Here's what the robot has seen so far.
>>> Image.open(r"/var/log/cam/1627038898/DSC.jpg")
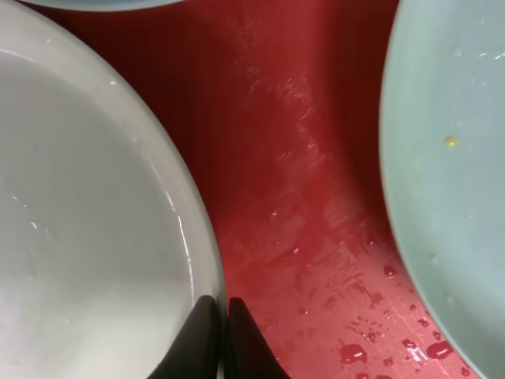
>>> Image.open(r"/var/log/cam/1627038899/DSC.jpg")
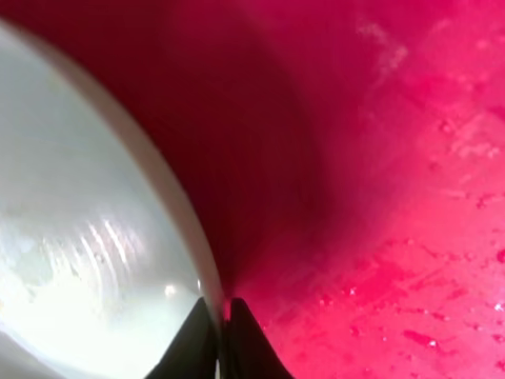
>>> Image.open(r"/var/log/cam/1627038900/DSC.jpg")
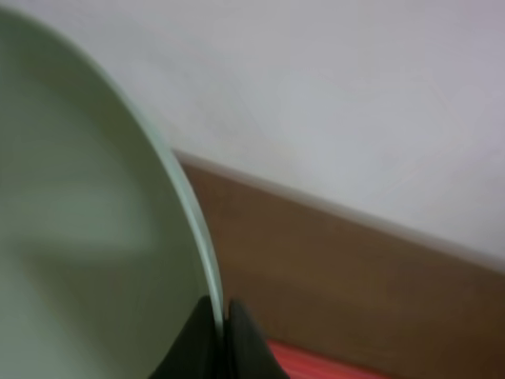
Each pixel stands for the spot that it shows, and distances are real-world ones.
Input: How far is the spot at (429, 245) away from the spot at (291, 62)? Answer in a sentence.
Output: They're about 33.4 centimeters apart.
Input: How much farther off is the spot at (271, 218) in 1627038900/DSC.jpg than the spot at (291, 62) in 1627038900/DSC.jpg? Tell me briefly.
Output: About 6.2 centimeters further away.
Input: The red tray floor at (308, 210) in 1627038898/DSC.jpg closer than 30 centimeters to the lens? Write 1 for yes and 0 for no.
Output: 1
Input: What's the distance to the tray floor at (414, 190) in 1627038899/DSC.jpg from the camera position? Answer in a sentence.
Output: It's 7.5 centimeters away.
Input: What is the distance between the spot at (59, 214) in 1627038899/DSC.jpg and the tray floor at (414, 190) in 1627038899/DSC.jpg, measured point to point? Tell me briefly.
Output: Around 10.6 centimeters.
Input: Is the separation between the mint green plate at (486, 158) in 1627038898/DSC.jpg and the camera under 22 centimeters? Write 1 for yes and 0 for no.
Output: 1
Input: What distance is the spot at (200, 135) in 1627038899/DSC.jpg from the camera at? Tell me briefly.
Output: Roughly 8.6 centimeters.
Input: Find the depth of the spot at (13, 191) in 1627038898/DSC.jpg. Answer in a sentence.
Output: It's about 10.9 centimeters away.
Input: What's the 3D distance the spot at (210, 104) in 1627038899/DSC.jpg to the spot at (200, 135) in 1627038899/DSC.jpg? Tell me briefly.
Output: Approximately 0.8 centimeters.
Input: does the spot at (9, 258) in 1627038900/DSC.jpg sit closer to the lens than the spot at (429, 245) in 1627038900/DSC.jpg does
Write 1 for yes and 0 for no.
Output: 1
